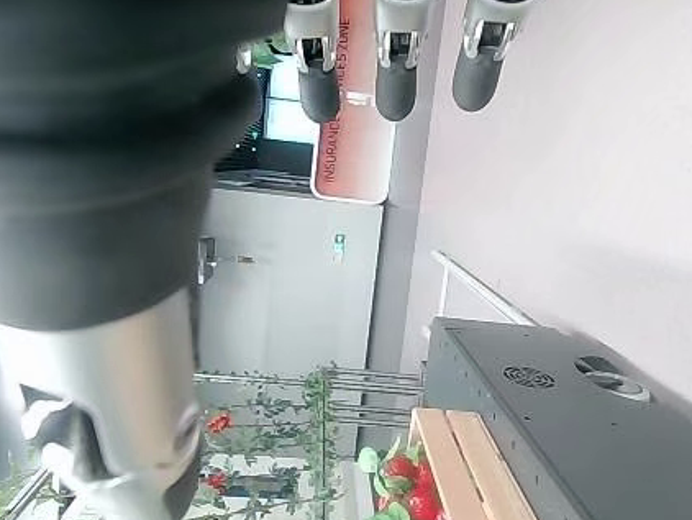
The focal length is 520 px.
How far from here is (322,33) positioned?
15.6 cm

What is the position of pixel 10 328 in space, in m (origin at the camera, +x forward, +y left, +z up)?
(0.061, 0.040, -0.008)

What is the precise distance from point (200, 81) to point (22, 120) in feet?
0.060

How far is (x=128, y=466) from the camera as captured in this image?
70mm

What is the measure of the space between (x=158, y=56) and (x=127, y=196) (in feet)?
0.049

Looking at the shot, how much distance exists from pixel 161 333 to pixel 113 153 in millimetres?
24

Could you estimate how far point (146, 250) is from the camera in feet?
0.196

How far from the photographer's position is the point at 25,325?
0.198ft

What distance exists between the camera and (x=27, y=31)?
4.4cm

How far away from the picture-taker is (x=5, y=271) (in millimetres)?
56

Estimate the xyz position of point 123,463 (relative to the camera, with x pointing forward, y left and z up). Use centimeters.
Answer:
(7.0, 3.0, -2.7)

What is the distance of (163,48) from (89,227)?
21 mm

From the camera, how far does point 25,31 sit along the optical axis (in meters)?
0.044

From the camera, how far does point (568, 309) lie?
1.222m

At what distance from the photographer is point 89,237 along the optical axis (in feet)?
0.184

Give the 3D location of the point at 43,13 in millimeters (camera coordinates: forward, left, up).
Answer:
(44, 27, 22)
